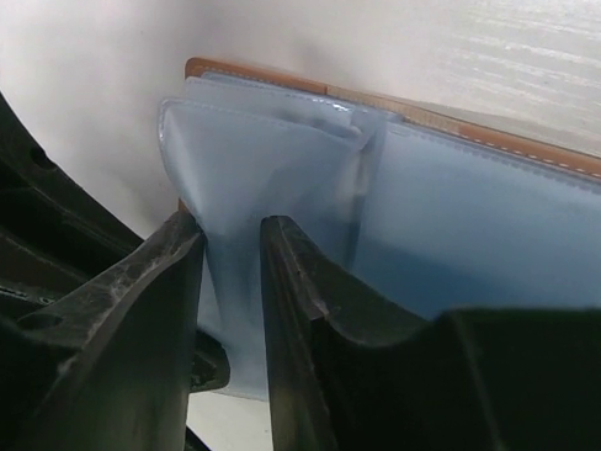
**Give me the side offset to the blue sleeve leaf at x=262, y=158, measured from the fingertips. Report lengths in centimetres.**
0.9 cm right.

**Along the approach axis only, how far from the fingertips to the blue sleeve leaf at x=262, y=158? Report lengths in centimetres.**
About 0.5 cm.

